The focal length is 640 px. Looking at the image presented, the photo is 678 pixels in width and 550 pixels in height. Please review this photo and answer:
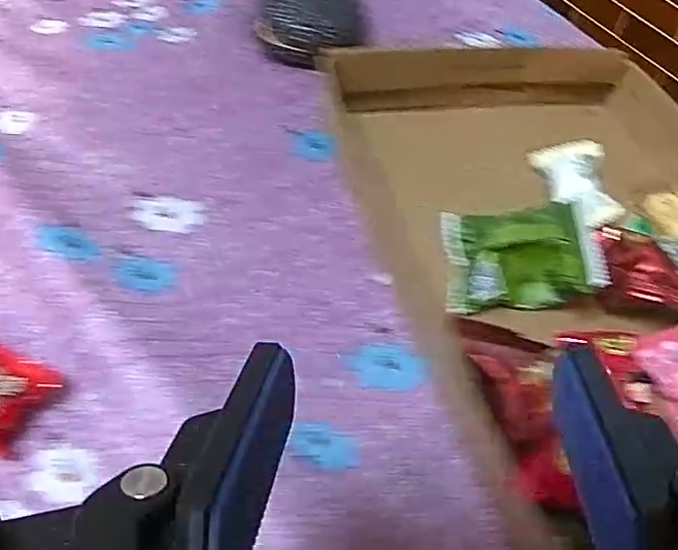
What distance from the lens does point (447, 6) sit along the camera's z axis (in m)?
0.43

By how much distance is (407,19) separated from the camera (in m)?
0.41

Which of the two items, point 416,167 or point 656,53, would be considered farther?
point 656,53

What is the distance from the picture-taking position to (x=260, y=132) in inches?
12.25

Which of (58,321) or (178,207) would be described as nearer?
(58,321)

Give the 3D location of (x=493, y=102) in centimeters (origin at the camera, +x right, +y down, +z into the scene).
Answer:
(9.0, -10.1, 35.4)

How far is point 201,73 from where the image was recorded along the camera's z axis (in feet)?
1.10

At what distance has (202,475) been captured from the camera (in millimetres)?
85

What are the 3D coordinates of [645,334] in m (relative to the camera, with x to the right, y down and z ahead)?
(0.125, 0.027, 0.239)

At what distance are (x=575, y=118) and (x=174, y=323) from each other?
271 mm

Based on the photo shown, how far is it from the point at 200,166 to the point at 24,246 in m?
0.09

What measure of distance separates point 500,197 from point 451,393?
5.12 inches

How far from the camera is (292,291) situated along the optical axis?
0.826ft

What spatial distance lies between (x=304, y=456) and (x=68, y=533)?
13.5 cm

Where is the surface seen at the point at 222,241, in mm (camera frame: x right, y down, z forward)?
(-49, -13, 262)

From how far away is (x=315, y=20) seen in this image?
1.107ft

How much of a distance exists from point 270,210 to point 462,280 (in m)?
0.09

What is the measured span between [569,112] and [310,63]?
0.16 meters

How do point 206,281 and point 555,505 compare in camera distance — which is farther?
point 206,281

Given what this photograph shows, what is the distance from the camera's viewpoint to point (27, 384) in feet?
0.64

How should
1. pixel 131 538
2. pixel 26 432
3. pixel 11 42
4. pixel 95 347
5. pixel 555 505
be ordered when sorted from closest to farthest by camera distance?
pixel 131 538 < pixel 555 505 < pixel 26 432 < pixel 95 347 < pixel 11 42

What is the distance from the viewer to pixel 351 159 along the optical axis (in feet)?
0.88

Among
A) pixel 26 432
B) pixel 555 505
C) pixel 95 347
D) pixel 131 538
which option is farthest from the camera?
pixel 95 347
